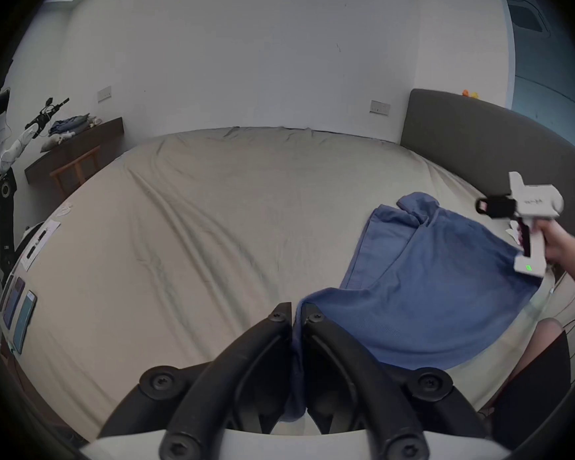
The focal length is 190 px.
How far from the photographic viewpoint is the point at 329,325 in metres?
0.08

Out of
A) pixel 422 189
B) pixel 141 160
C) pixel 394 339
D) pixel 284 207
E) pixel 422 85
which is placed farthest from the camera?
pixel 422 85

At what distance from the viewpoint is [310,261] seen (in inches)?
11.64

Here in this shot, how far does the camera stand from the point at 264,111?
1.10 m

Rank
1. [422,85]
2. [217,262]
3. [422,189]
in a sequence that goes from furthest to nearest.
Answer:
1. [422,85]
2. [422,189]
3. [217,262]

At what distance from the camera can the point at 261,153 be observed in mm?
710

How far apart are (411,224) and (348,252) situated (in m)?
0.19

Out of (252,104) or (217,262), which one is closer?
(217,262)

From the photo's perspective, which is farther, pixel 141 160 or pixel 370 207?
pixel 141 160

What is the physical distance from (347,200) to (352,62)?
1.19 metres

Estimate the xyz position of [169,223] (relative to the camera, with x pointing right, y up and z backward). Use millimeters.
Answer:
(-249, 12, -348)

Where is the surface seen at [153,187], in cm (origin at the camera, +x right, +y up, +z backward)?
(-40.3, 12.3, -46.7)

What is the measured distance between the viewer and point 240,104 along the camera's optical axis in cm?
105.2

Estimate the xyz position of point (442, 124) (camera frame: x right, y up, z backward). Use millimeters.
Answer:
(971, 663, -791)

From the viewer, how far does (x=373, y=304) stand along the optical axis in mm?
225

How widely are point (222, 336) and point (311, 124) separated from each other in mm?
1344

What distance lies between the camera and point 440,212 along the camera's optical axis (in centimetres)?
39.2

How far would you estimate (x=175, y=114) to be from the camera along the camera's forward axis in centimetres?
101.1

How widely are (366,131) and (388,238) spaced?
1.26 m

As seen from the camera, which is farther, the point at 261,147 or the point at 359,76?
the point at 359,76

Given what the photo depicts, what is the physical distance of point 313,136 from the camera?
1.03m

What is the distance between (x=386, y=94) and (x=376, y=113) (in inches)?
6.97

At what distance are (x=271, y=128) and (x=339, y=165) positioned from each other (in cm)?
71.6
